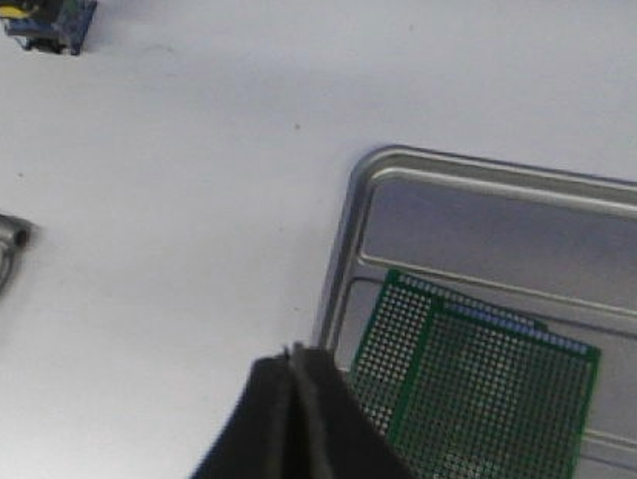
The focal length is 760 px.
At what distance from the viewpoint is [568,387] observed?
27.4cm

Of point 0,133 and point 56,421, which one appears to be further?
point 0,133

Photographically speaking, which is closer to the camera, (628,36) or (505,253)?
(505,253)

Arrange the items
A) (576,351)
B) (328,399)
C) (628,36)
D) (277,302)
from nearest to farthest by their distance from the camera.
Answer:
(328,399)
(576,351)
(277,302)
(628,36)

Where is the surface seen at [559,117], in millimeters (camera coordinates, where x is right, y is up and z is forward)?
(99, 50, 316)

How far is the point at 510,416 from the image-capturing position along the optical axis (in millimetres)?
272

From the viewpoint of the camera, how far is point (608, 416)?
26.9cm

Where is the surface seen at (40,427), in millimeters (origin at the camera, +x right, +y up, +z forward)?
(-107, -72, 291)

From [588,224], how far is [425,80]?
3.59 inches

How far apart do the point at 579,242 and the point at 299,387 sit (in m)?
0.22

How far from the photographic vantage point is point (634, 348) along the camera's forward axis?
27.7 centimetres

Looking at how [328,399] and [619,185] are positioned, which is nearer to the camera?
[328,399]

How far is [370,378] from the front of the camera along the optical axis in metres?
0.28

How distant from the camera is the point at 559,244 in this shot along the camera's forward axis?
0.29 m

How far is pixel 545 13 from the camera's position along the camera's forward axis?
336 millimetres

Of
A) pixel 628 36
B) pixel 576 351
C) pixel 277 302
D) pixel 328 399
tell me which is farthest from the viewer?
pixel 628 36

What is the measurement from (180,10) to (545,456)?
25.1cm

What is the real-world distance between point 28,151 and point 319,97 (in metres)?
0.14

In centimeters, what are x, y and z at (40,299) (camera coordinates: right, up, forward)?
(-11.5, -2.5, 31.1)

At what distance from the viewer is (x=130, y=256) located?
0.31m

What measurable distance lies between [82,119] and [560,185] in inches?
8.26

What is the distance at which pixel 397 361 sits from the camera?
0.929ft

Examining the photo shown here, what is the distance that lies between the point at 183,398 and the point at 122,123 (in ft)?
0.42
